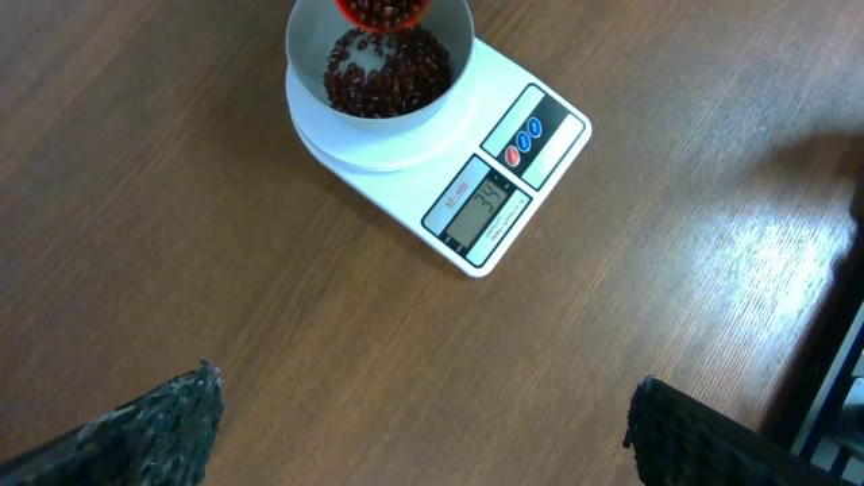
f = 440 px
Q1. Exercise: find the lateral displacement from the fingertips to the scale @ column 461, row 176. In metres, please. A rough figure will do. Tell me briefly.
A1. It comes to 0.02 metres to the right.

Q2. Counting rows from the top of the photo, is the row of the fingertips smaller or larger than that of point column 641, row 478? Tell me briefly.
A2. The row number is smaller for the fingertips.

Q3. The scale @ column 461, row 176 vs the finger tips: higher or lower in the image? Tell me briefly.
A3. In the image, the scale @ column 461, row 176 appears higher than the finger tips.

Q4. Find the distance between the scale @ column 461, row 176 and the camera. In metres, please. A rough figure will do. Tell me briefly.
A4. Maybe 0.32 metres.

